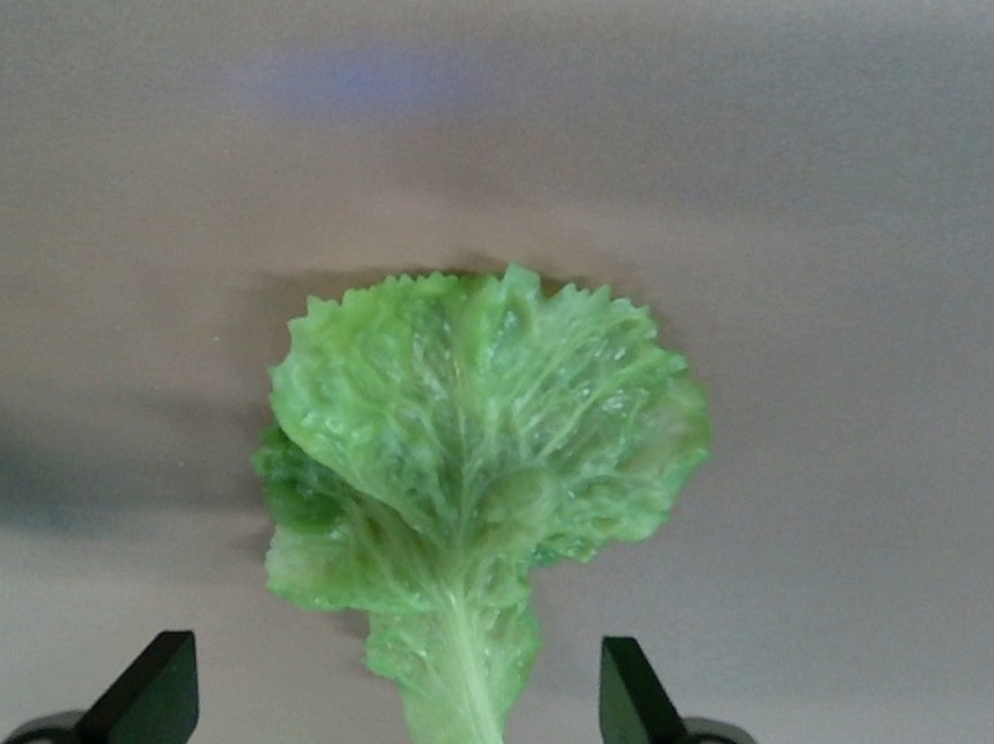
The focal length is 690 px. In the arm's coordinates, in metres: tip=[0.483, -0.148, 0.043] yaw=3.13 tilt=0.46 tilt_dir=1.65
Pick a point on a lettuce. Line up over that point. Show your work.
Lettuce: pixel (483, 428)
Going straight down, the gripper lands at: (404, 573)
Offset right in the picture ≈ 0.021 m
Offset up in the picture ≈ 0.043 m
Picture right, in the arm's axes = (cos(yaw), sin(yaw)) = (cos(3.13), sin(3.13)) = (-1.000, 0.012)
Picture up, in the arm's axes = (-sin(yaw), cos(yaw)) = (-0.012, -1.000)
Move = offset right × picture right + offset up × picture up = 0.021 × (-1.000, 0.012) + 0.043 × (-0.012, -1.000) = (-0.022, -0.043) m
Goal = tip + move = (0.483, -0.148) + (-0.022, -0.043) = (0.461, -0.191) m
Distance to move = √((-0.022)² + (-0.043)²) = 0.048 m
Lined up before moving (within 0.02 m)? 0.048 ≥ 0.02, so no
